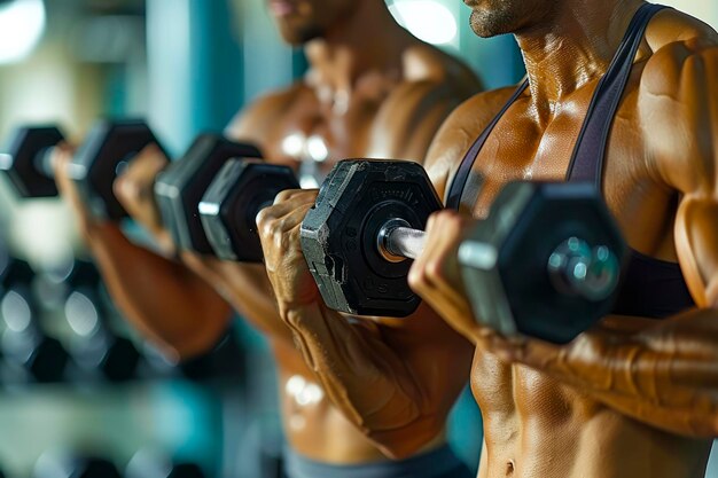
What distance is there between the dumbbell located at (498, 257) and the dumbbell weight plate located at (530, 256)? About 0.03 meters
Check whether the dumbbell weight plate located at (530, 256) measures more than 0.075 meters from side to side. Yes
